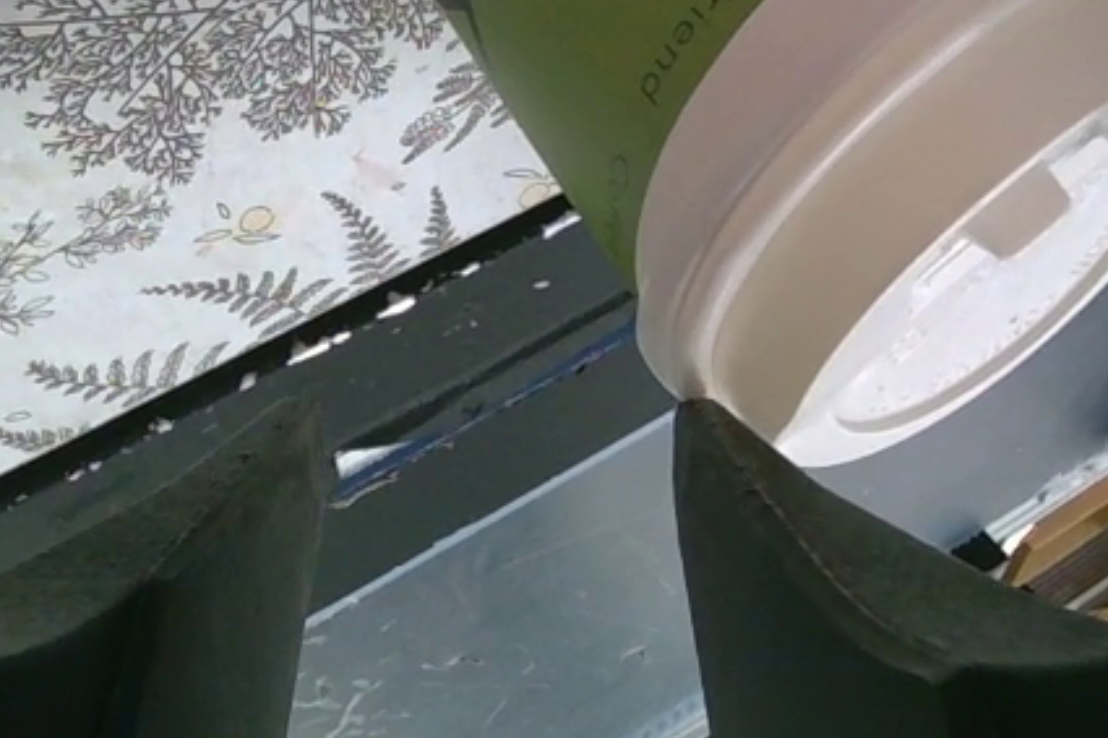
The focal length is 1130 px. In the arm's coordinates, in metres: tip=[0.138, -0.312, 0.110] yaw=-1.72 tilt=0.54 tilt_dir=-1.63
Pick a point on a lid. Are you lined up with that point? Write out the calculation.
Lid: pixel (955, 202)
Spot straight below the gripper: (233, 28)
Error right in the picture ≈ 0.038 m
Error up in the picture ≈ 0.042 m (measured parallel to the ground, though from here the point appears below the landing spot)
Picture right, in the arm's axes = (cos(yaw), sin(yaw)) = (cos(-1.72), sin(-1.72)) = (-0.149, -0.989)
Picture up, in the arm's axes = (-sin(yaw), cos(yaw)) = (0.989, -0.149)
Move = error right × picture right + error up × picture up = 0.038 × (-0.149, -0.989) + 0.042 × (0.989, -0.149) = (0.036, -0.044) m
Target = tip + move = (0.138, -0.312) + (0.036, -0.044) = (0.174, -0.356) m
Distance to move = √(0.036² + (-0.044)²) = 0.057 m
Lined up (within 0.02 m)? 0.057 ≥ 0.02, so no
